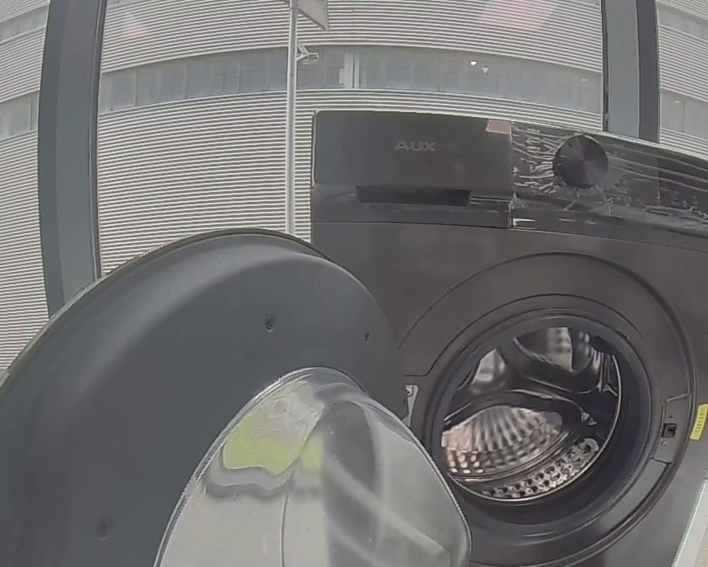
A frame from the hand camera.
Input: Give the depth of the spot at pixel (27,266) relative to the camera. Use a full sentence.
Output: The camera is separated from the spot at pixel (27,266) by 111.2cm.
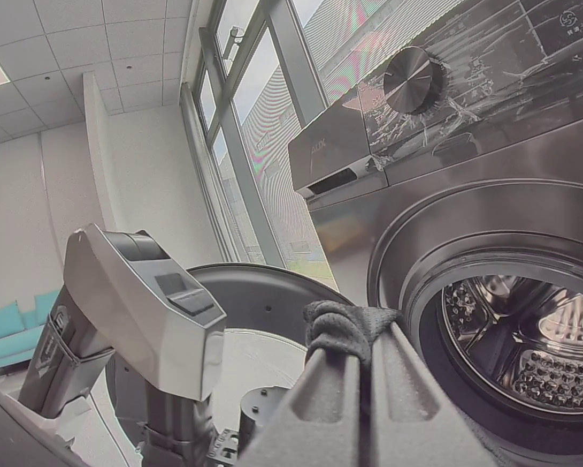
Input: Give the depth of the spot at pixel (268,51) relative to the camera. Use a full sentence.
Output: The camera is separated from the spot at pixel (268,51) by 173.0cm.
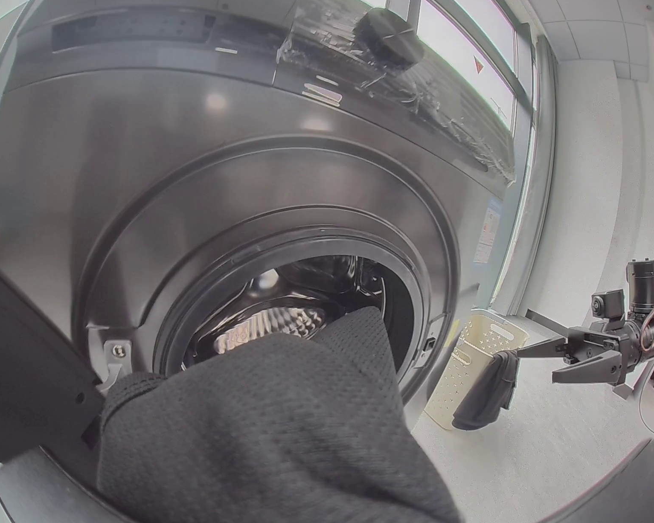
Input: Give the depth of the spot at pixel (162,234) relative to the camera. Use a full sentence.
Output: The camera is separated from the spot at pixel (162,234) by 12.6cm.
